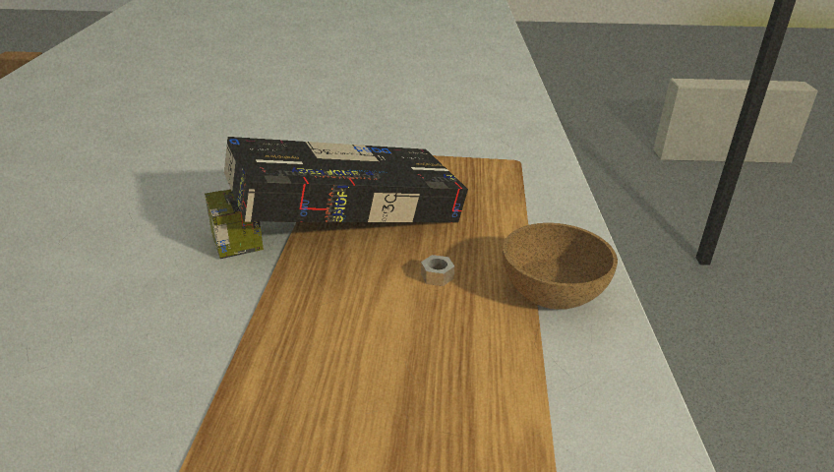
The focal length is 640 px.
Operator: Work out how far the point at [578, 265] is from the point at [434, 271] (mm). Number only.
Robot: 130
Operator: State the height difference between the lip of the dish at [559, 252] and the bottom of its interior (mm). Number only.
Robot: 30
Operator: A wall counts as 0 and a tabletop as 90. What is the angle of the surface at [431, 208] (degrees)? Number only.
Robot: 0
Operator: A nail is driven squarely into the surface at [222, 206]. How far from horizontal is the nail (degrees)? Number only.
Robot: 90
